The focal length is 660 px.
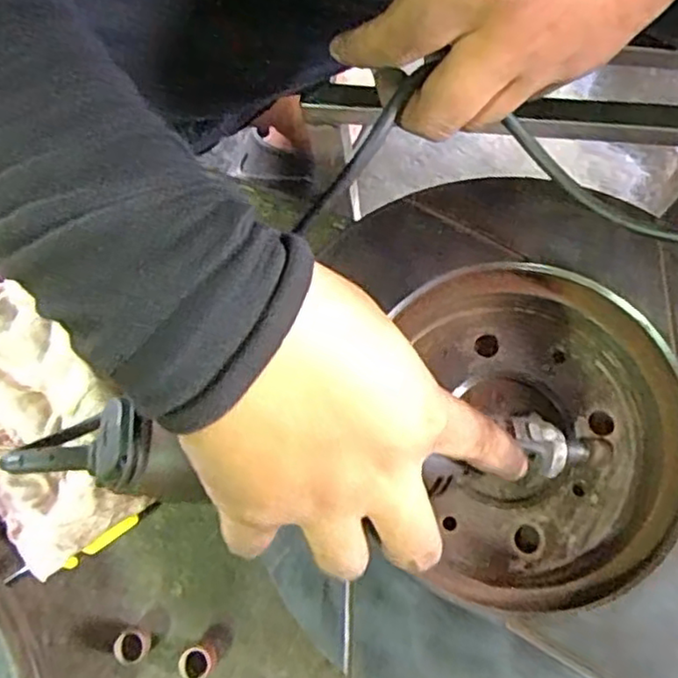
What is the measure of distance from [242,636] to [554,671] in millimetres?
147

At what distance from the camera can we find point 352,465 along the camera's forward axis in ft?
0.699

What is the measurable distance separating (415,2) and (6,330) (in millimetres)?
265

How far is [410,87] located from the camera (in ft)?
0.809

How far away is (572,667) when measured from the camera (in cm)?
27.4

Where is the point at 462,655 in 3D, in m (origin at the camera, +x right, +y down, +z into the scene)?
(0.052, 0.131, 0.279)

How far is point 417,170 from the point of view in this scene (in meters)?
0.654

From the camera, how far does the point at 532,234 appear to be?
33.0 cm

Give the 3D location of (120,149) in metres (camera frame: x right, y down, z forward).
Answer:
(-0.060, -0.052, 0.183)

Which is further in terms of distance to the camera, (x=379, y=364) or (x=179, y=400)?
(x=379, y=364)

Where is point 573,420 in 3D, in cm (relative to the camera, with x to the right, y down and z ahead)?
(12.1, 4.2, 33.9)

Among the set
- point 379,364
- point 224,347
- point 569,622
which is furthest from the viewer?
point 569,622

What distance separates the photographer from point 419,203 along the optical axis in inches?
13.36

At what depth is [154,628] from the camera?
33.7 cm

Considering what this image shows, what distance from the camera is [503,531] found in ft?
1.076

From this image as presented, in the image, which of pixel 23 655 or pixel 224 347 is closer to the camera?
pixel 224 347

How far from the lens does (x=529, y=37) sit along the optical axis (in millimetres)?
215

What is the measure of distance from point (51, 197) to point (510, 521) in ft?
0.837

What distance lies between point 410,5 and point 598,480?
0.239 m

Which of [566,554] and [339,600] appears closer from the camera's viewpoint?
[339,600]

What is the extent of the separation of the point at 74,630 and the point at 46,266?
233 millimetres

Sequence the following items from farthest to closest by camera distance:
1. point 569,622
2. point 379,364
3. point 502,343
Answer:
point 502,343
point 569,622
point 379,364

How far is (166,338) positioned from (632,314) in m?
0.231
